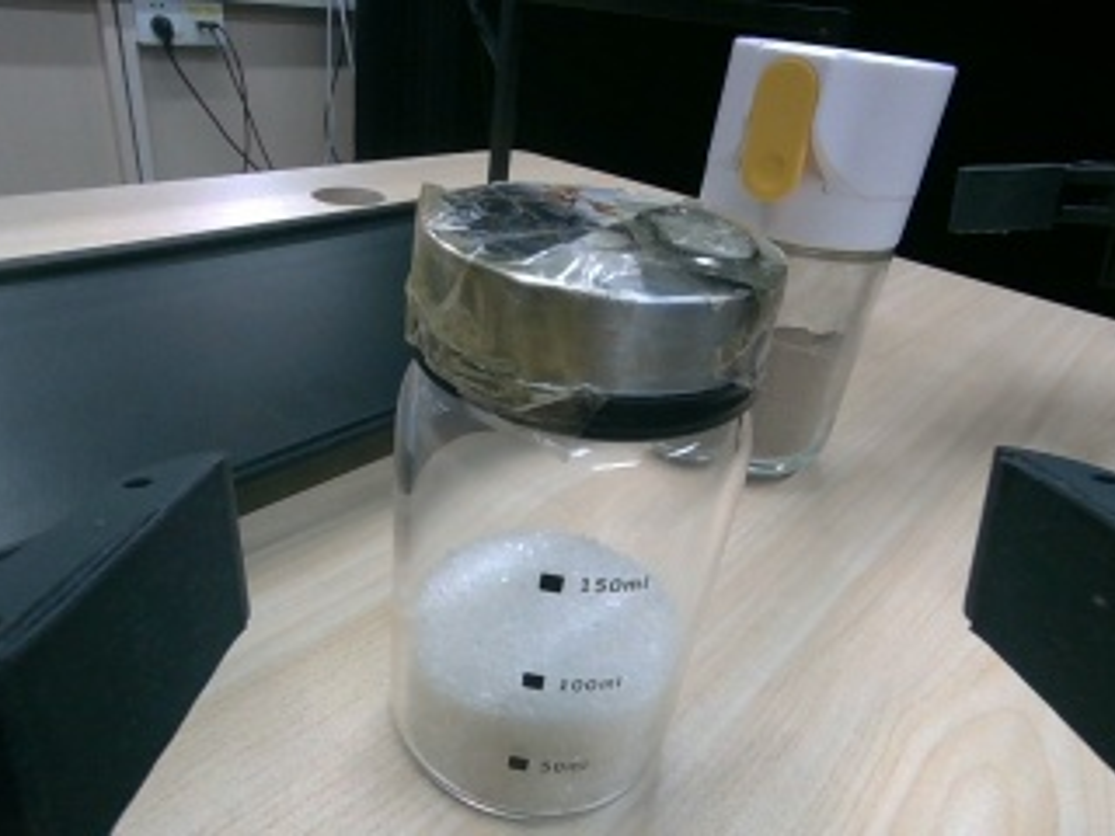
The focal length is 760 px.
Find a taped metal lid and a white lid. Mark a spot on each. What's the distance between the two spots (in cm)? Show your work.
Taped metal lid: pixel (590, 294), depth ~ 10.0 cm
White lid: pixel (858, 137), depth ~ 22.2 cm
Difference across the image ~ 10.9 cm
Depth difference = 22.2 - 10.0 = 12.2 cm
Distance = sqrt(difference across the image**2 + depth difference**2) = sqrt(10.9**2 + 12.2**2) = 16.4 cm
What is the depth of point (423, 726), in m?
0.15
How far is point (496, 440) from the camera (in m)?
0.11
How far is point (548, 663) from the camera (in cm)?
12.9
